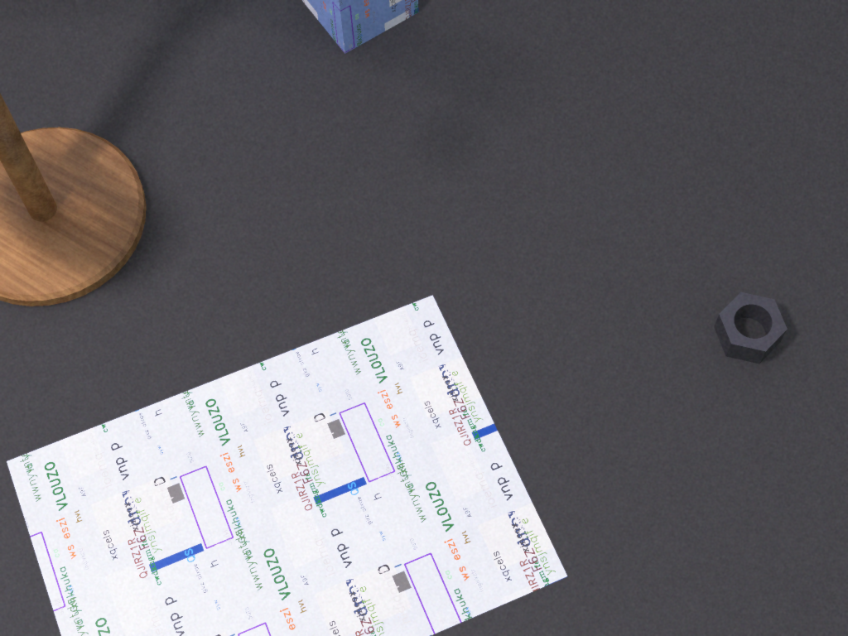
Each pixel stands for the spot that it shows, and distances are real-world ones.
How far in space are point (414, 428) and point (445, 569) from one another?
0.095 metres

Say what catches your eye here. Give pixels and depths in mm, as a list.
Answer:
- nut (757, 312): 926 mm

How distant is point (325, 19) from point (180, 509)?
14.82 inches

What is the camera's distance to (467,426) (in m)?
0.906

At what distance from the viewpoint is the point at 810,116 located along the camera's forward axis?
1.003 metres

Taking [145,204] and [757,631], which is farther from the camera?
[145,204]

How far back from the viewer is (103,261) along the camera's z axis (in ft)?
3.107

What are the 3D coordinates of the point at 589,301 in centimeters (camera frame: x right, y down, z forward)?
(11.1, -1.1, 94.3)

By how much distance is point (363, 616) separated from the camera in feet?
2.804

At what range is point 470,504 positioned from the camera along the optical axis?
0.884 m

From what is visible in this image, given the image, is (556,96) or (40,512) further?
(556,96)

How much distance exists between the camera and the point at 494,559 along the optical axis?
2.849 feet

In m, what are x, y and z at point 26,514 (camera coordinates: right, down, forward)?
(-0.250, 0.124, 0.886)

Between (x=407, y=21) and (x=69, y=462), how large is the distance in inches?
15.98

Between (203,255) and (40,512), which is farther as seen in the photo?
(203,255)

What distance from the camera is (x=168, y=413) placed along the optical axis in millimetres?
914

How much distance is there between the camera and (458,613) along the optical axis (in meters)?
0.854

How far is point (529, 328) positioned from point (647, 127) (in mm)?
180
